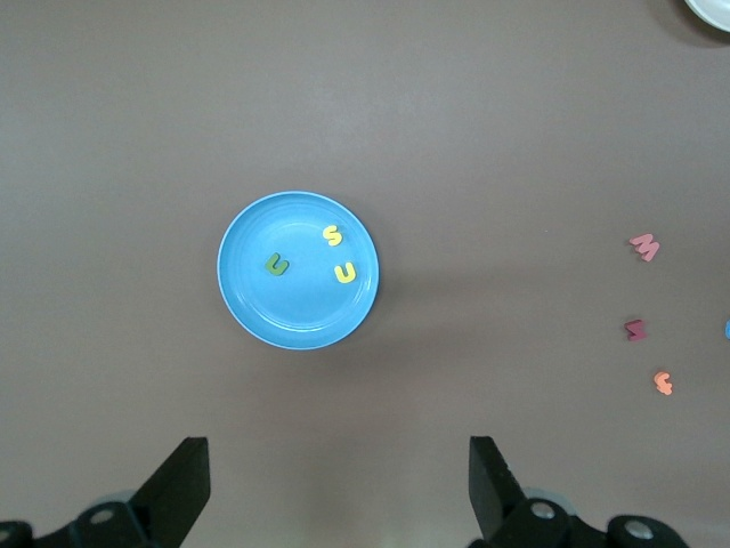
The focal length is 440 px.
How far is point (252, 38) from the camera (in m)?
0.508
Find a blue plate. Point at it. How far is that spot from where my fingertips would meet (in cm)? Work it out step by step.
Where the fingertips would meet: pixel (340, 446), depth ≈ 16.4 cm
Blue plate: pixel (292, 290), depth ≈ 56.2 cm
Ahead = object depth - fingertip depth = 56.2 - 16.4 = 39.8 cm
Right of the fingertips ≈ -8.6 cm
Down from the fingertips ≈ -4.8 cm
Distance = √(ahead² + right² + down²) = √(39.8² + (-8.6)² + (-4.8)²) = 41.0 cm
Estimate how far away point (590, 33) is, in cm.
50.2
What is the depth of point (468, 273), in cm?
56.2
